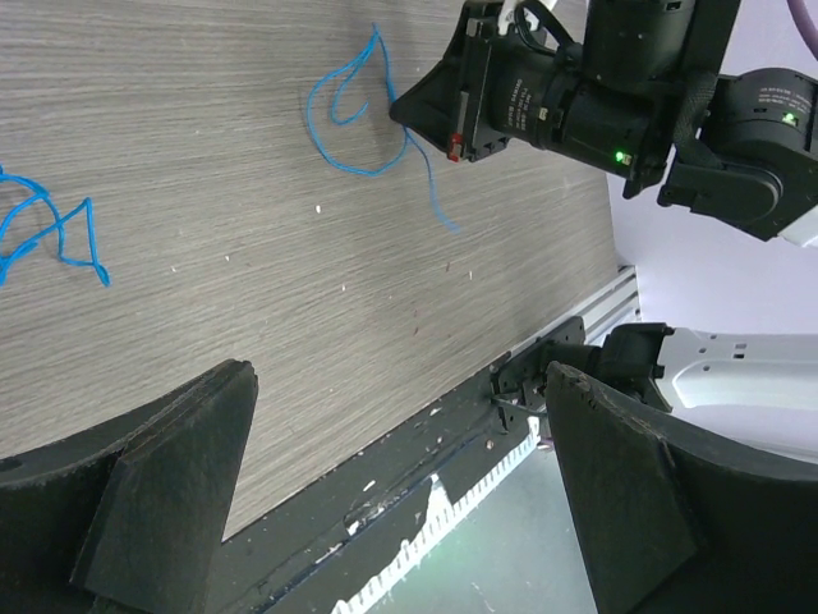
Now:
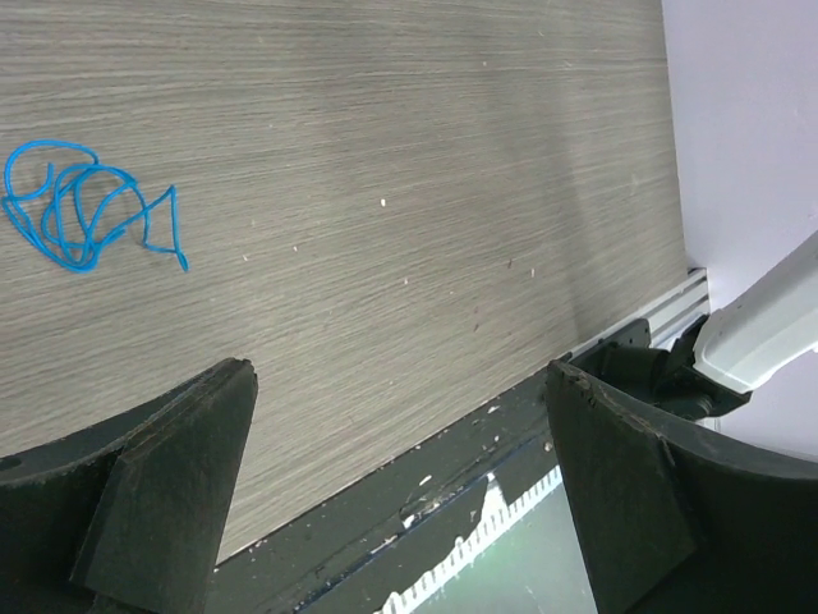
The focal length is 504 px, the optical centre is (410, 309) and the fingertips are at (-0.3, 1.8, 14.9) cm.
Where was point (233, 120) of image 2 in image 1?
[155, 126]
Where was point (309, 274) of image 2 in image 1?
[243, 283]
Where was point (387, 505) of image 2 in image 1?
[331, 514]
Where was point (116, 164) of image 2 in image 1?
[25, 173]
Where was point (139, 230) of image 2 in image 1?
[54, 243]
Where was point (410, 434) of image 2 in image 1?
[353, 440]
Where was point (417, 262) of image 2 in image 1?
[354, 268]
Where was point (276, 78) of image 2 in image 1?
[202, 83]
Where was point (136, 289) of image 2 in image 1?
[52, 305]
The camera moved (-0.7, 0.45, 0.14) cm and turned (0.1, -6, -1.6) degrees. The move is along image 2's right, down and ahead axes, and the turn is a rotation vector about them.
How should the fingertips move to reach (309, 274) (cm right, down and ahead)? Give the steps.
Same point in image 1: (243, 283)
Lens distortion: small
Corrected for the turn = (243, 283) rotated by (-0.1, 6, 1.6) degrees = (301, 281)
Shift in x = 301 - 309 = -8 px, too small to triangulate
Estimated depth: about 33.5 cm
Right of the camera = (x - centre x) * depth / focal length = (309 - 410) * 33.5 / 504 = -6.7 cm
Down from the camera = (y - centre y) * depth / focal length = (274 - 309) * 33.5 / 504 = -2.3 cm
From the fingertips = (right, down, depth) - fingertips = (-6.7, -2.3, 33.5) - (-0.3, 1.8, 14.9) = (-6.4, -4.1, 18.6) cm
If I closed now, would that point be between the fingertips? no
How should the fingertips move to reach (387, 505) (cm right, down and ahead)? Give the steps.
Same point in image 1: (331, 514)
Lens distortion: small
Corrected for the turn = (331, 514) rotated by (-0.1, 6, 1.6) degrees = (379, 511)
Shift in x = 379 - 387 = -8 px, too small to triangulate
Estimated depth: about 38.1 cm
Right of the camera = (x - centre x) * depth / focal length = (387 - 410) * 38.1 / 504 = -1.7 cm
Down from the camera = (y - centre y) * depth / focal length = (505 - 309) * 38.1 / 504 = 14.8 cm
From the fingertips = (right, down, depth) - fingertips = (-1.7, 14.8, 38.1) - (-0.3, 1.8, 14.9) = (-1.4, 13.0, 23.2) cm
If I closed now, would that point be between the fingertips? no
